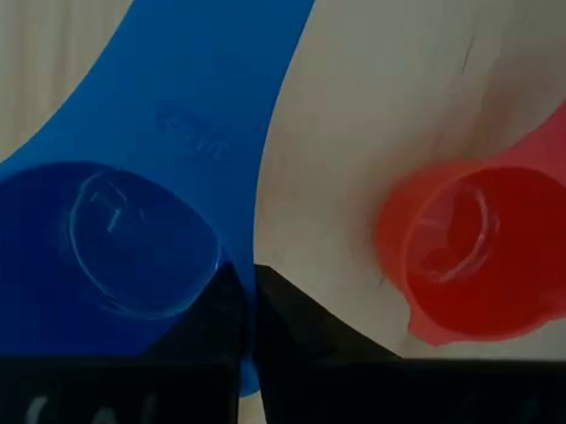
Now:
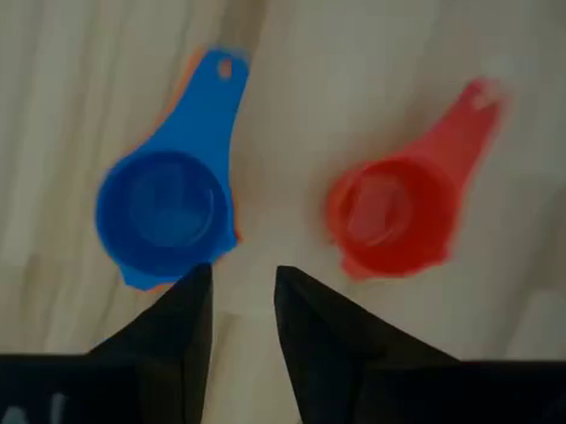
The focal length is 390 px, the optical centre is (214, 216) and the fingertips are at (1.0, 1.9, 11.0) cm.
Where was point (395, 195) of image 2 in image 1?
[477, 207]
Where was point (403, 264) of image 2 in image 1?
[502, 318]
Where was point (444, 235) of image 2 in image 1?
out of view
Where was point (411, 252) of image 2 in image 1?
[515, 297]
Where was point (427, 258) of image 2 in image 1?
[546, 310]
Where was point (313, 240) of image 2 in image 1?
[361, 277]
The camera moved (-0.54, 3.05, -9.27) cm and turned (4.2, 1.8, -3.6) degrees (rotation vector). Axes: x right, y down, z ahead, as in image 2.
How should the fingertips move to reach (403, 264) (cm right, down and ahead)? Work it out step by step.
In image 1: (502, 318)
Lens distortion: small
Without the rotation = (502, 318) rotated by (-4.2, -1.8, 3.6) degrees = (482, 364)
Shift in y = 364 - 264 = 100 px
Pixels from centre = 364 - 216 = 148 px
Depth = (focal length × move down - pixels from centre × move ahead) / shift = (390 × 3.05 - 148 × (-9.27)) / 100 = (1189.5 - (-1371.96)) / 100 = 2561.46 / 100 = 25.6 cm
Right of the camera = (x - centre x) × depth / focal length = (403 - 214) × 25.6 / 390 = 12.4 cm
Down from the camera = (y - centre y) × depth / focal length = (264 - 216) × 25.6 / 390 = 3.2 cm
From the fingertips = (right, down, depth) - fingertips = (12.4, 3.2, 25.6) - (1.0, 1.9, 11.0) = (11.4, 1.3, 14.6) cm
Between the fingers? no
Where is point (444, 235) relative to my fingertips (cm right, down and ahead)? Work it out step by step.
In image 1: out of view, so can't triangulate
Depth by eye ≈ 24.1 cm
Right of the camera = (x - centre x) × depth / focal length = (444 - 214) × 24.1 / 390 = 14.2 cm
Down from the camera = (y - centre y) × depth / focal length = (235 - 216) × 24.1 / 390 = 1.2 cm
From the fingertips = (right, down, depth) - fingertips = (14.2, 1.2, 24.1) - (1.0, 1.9, 11.0) = (13.2, -0.7, 13.1) cm
Between the fingers? no
